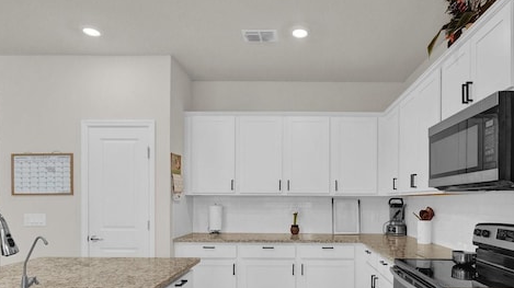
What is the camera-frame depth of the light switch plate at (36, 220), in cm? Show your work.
Edges: (23, 219), (46, 219)
Real size across the line of sight ≈ 23.8 cm
Size in the image = 46 - 23 = 23 px
Focal length ≈ 360 px
Distance from the camera = focal length × real size / size in the image = 360 × 23.8 / 23 = 372.5 cm
